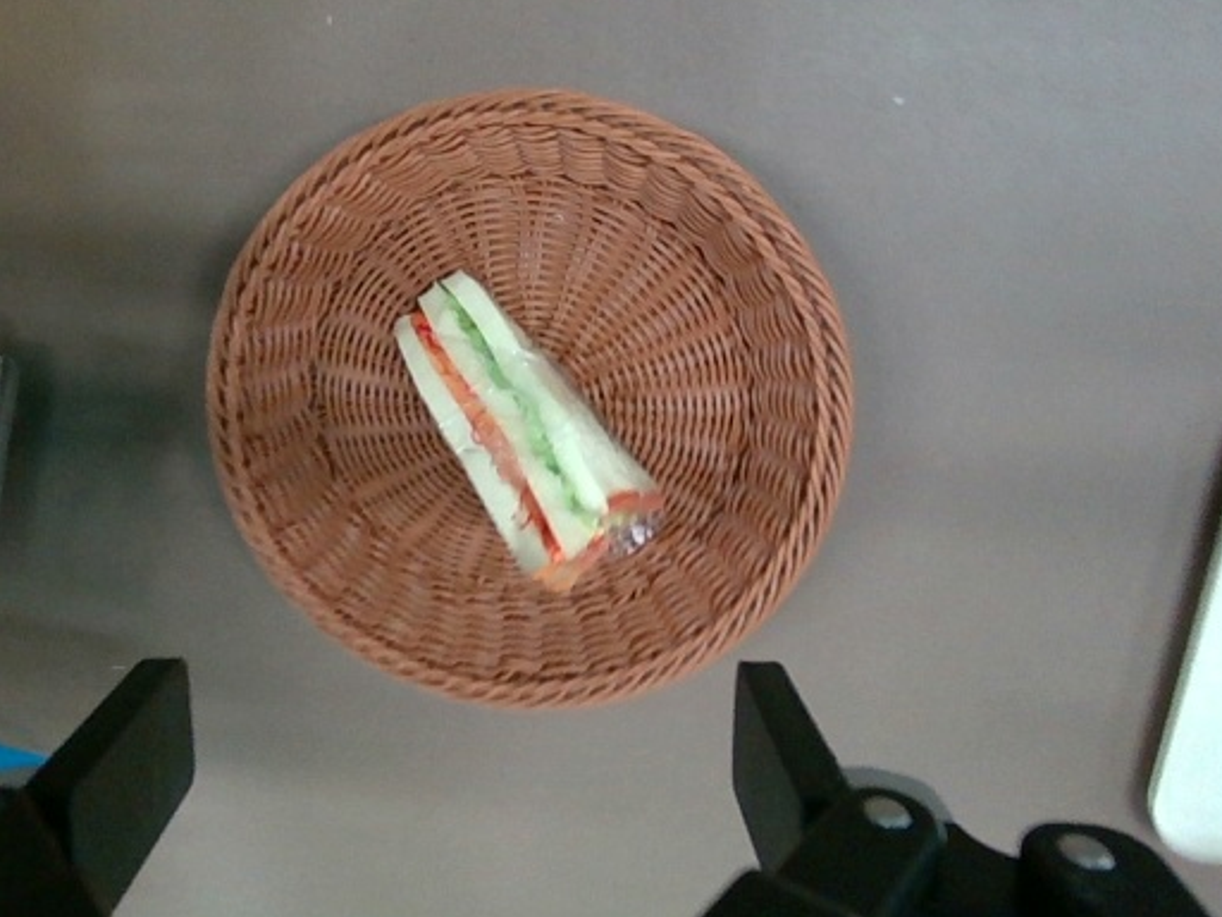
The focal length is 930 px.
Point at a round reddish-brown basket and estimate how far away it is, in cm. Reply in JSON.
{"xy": [619, 235], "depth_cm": 43.5}
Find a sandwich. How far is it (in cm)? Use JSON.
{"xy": [571, 502], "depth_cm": 36.1}
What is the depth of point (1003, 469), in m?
0.469
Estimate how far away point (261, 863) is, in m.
0.565
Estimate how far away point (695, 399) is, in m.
0.453
